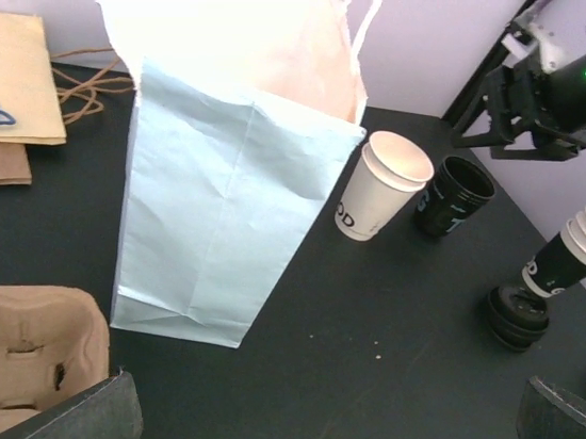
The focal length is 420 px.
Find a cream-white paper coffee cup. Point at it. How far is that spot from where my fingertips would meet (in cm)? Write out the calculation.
Where the fingertips would meet: at (330, 403), depth ≈ 9.6 cm
Cream-white paper coffee cup: at (393, 169), depth ≈ 47.1 cm
Forward = object depth - fingertip depth = 47.1 - 9.6 = 37.5 cm
Right of the fingertips ≈ 7.4 cm
Down from the fingertips ≈ -13.3 cm
Straight-line distance = sqrt(forward^2 + right^2 + down^2) = sqrt(37.5^2 + 7.4^2 + (-13.3)^2) = 40.5 cm
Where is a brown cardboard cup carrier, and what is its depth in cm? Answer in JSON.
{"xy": [45, 330], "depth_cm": 30.9}
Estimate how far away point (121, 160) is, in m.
0.48
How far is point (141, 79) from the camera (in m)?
0.20
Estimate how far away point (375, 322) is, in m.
0.49
